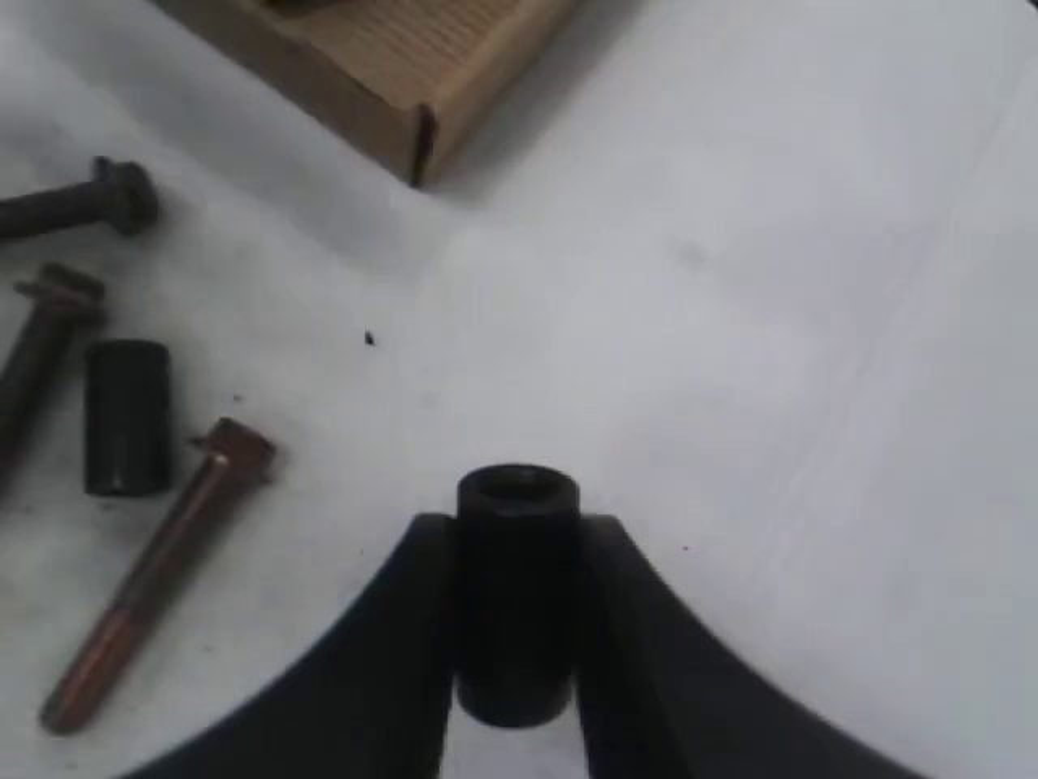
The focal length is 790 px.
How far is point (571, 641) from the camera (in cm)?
11.0
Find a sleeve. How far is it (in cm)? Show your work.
Pixel: (516, 602)
Edge pixels: (515, 728), (521, 465)
Apparent size = √((521 - 515)² + (728 - 465)²) = 263 px
Physical size ≈ 3.6 cm
Depth = focal length · physical size / apparent size = 790 · 3.6 / 263 = 10.8 cm
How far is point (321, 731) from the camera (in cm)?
6.6
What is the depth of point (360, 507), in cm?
19.9
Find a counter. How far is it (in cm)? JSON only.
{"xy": [779, 325], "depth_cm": 23.3}
